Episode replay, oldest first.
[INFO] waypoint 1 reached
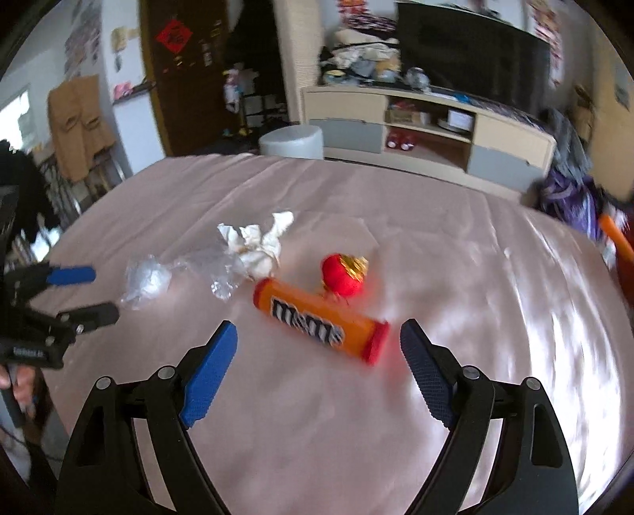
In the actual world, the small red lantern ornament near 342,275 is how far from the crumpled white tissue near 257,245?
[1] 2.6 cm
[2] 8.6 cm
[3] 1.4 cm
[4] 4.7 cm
[2]
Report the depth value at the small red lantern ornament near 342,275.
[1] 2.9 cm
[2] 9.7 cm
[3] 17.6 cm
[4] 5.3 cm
[3]
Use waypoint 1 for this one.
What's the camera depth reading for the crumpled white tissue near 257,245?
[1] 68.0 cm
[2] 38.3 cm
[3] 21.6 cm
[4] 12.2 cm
[3]
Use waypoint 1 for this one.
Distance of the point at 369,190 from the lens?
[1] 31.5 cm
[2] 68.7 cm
[1]
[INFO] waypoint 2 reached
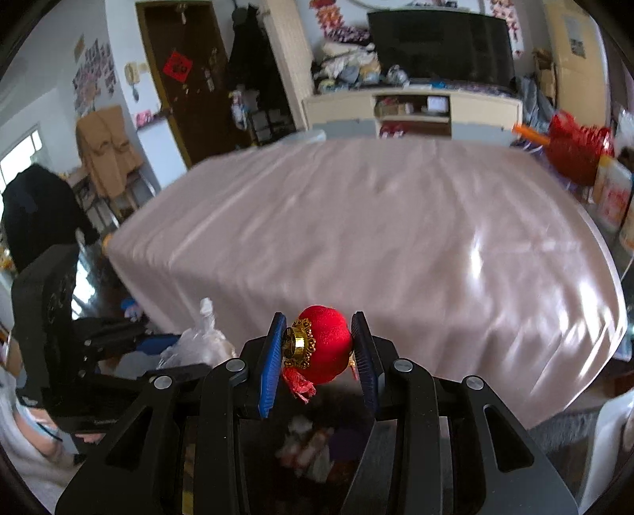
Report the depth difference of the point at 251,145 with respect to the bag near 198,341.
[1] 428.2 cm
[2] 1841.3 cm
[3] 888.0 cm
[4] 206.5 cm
[4]
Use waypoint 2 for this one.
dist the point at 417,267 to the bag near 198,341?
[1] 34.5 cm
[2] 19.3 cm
[2]
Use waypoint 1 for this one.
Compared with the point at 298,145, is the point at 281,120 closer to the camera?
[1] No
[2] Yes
[1]
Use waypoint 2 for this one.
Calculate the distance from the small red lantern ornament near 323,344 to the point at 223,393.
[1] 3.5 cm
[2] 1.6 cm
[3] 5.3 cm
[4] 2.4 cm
[3]
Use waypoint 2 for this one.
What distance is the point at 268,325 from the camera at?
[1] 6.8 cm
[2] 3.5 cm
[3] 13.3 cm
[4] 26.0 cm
[4]
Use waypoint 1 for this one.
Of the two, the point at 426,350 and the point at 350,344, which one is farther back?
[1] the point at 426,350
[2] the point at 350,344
[2]
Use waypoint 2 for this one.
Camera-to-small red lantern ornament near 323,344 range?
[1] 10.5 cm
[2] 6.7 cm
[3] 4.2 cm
[1]
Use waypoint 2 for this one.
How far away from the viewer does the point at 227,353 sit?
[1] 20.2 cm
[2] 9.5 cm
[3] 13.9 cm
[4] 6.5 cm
[3]
